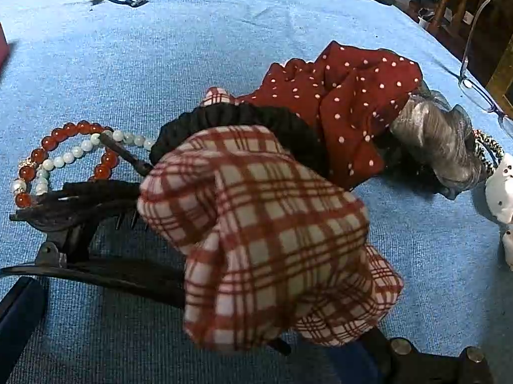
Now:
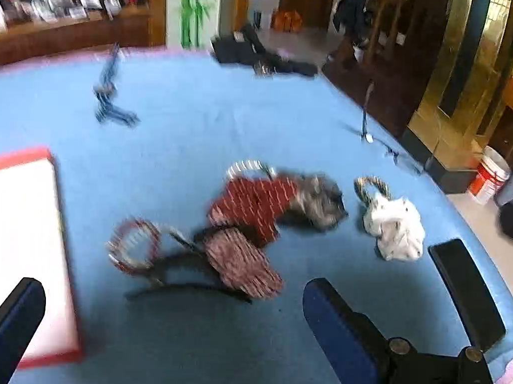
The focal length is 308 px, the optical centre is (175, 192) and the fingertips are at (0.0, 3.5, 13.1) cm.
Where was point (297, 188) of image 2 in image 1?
[418, 88]
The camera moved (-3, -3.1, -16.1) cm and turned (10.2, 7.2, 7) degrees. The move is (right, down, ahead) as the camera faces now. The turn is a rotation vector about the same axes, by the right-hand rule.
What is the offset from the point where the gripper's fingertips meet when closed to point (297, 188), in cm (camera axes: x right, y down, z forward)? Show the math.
In image 1: (418, 88)
Lens distortion: too large to triangulate
Estimated depth ≈ 27.5 cm
Right of the camera ≈ 11.6 cm
Down from the camera ≈ -0.4 cm
Offset = (right, down, depth) − fingertips = (11.6, -0.4, 27.5) − (0.0, 3.5, 13.1) = (11.6, -3.9, 14.4) cm
Between the fingers? no
